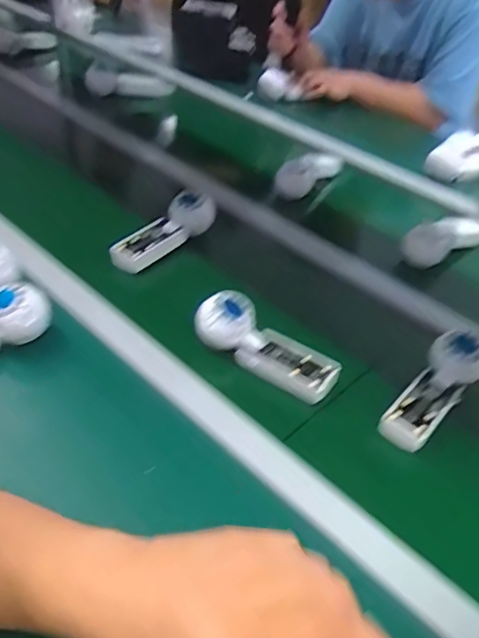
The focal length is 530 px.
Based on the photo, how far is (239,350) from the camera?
0.606m

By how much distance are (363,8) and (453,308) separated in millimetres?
919

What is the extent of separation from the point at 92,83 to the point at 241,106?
36.8 centimetres

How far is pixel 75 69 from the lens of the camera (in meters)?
1.686

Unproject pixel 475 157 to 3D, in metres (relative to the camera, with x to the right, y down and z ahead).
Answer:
(0.480, -0.326, 1.085)

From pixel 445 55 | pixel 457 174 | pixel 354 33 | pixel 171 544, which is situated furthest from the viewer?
pixel 354 33

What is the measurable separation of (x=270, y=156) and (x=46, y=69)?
665mm

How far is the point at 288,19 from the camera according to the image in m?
1.249

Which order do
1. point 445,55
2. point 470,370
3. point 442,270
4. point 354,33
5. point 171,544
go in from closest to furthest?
point 171,544
point 470,370
point 442,270
point 445,55
point 354,33

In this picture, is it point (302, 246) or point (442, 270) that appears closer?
point (442, 270)

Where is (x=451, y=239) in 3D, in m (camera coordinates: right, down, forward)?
(0.317, -0.118, 0.794)

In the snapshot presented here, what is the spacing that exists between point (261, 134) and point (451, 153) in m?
0.603

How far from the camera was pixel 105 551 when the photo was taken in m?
0.279

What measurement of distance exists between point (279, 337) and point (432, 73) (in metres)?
1.029

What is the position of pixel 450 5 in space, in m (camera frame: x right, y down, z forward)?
(0.478, -0.707, 1.228)

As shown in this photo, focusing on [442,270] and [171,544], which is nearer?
[171,544]

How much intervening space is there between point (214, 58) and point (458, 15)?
0.589 m

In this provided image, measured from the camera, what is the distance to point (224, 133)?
5.175 ft

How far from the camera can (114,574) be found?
0.268m

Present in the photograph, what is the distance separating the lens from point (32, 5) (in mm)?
2082

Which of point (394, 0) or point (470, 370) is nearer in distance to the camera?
point (470, 370)

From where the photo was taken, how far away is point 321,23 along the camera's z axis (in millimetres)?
1476

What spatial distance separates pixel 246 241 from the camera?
1425mm
